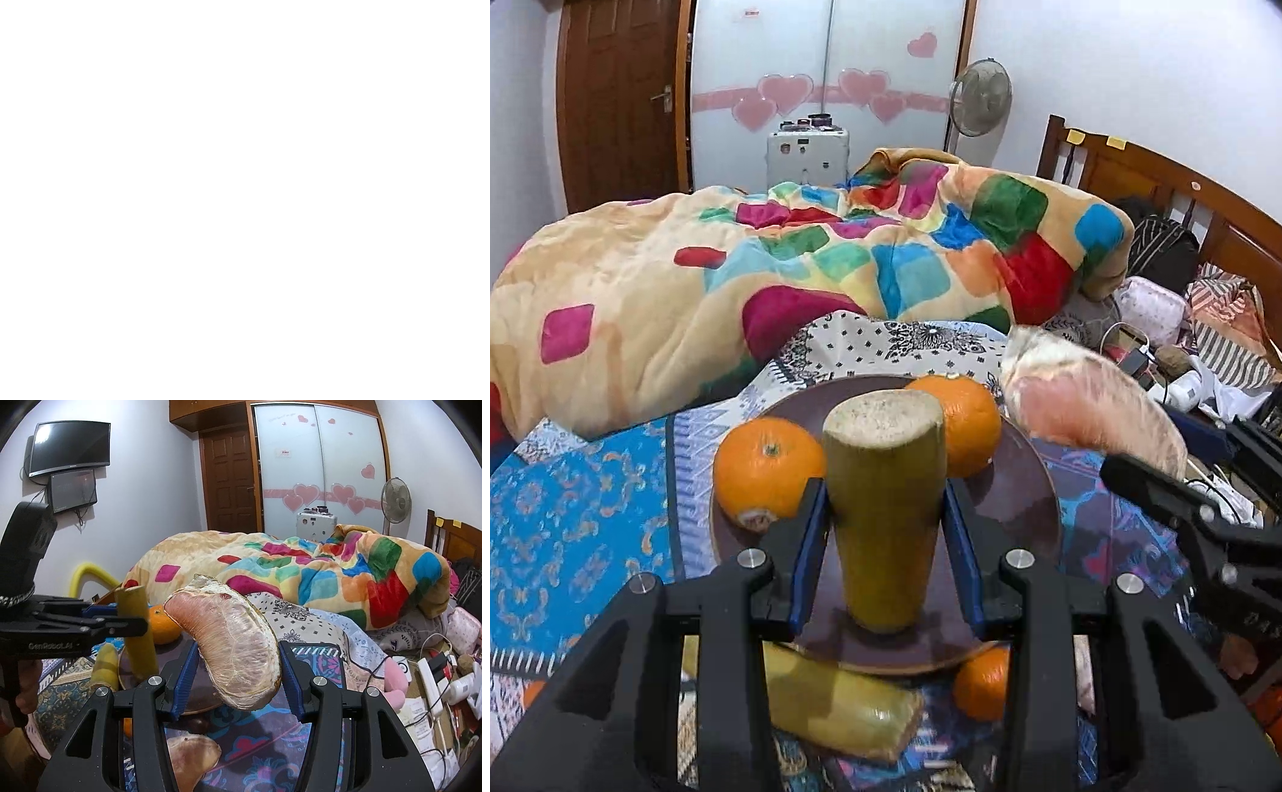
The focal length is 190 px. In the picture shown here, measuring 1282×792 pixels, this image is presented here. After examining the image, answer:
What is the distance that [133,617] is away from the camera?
14.8 centimetres

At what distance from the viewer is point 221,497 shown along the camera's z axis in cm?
246.7

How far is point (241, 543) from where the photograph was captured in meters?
0.907

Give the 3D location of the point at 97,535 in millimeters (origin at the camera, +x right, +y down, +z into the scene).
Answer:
(-1068, -495, 1081)

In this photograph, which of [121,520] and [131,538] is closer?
[121,520]

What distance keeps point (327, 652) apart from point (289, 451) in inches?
82.57

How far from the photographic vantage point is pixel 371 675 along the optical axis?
310 millimetres

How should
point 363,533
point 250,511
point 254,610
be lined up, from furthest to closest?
1. point 250,511
2. point 363,533
3. point 254,610

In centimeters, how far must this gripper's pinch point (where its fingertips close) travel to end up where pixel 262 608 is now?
29.0

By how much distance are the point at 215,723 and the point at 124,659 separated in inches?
5.85

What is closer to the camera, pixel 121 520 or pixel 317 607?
pixel 317 607

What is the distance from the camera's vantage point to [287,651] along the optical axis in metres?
0.103

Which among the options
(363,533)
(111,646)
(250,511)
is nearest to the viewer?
(111,646)

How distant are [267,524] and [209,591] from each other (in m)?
2.029

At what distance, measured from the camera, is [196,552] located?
0.770 m

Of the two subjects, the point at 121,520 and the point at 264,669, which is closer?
the point at 264,669

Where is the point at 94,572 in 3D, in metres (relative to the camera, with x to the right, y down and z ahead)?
(-1.051, -0.203, 1.092)

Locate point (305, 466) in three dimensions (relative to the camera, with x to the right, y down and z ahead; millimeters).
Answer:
(735, -1397, 1487)

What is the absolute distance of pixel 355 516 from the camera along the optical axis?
5.078ft

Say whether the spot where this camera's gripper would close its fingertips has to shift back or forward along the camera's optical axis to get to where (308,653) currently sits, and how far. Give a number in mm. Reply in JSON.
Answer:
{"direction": "forward", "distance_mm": 94}

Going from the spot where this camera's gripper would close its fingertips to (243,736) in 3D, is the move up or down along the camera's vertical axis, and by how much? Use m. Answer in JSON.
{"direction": "down", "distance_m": 0.090}

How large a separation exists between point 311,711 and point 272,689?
41 mm

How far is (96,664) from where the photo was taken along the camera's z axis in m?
0.172

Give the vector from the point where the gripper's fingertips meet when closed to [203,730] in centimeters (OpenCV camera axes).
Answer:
(-3.0, 8.3, 0.9)

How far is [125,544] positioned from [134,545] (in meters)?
0.123

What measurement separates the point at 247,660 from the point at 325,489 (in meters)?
2.091

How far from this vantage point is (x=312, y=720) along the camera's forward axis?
0.061 metres
